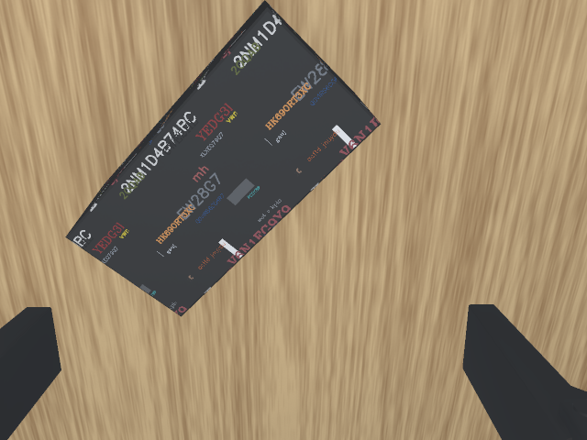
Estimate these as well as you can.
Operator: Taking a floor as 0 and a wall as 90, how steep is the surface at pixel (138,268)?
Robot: 0 deg
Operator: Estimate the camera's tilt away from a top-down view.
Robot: 26 deg
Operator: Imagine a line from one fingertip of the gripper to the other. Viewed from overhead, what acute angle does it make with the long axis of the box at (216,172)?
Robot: 45 deg
